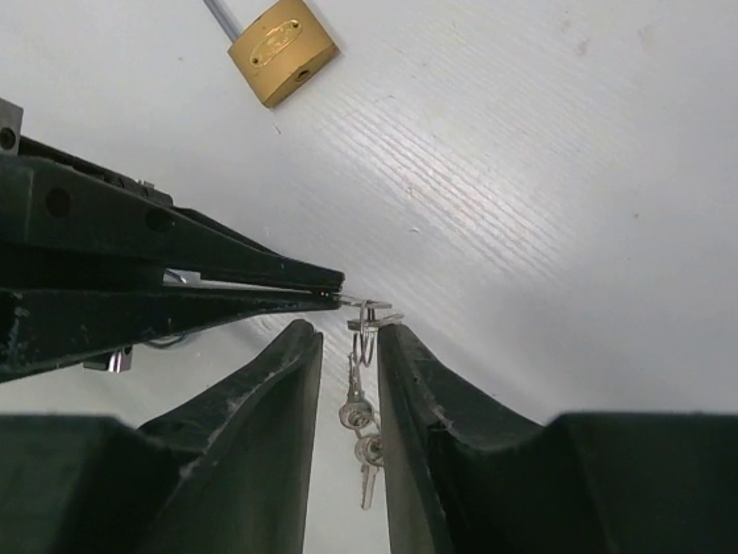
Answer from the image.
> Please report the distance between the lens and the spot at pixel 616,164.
~0.270 m
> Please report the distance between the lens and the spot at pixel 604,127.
~0.272 m
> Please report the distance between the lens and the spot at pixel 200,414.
~0.076 m
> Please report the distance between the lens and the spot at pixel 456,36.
~0.292 m
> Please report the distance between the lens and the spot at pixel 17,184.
~0.125 m
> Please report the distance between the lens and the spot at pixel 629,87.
~0.269 m
